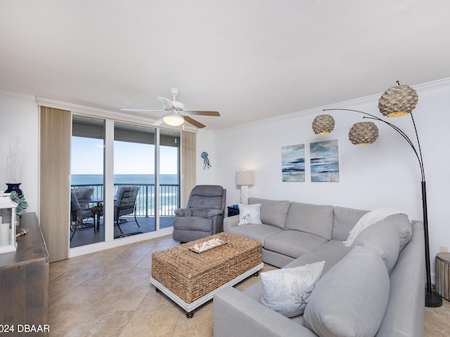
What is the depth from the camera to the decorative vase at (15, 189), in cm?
249.2
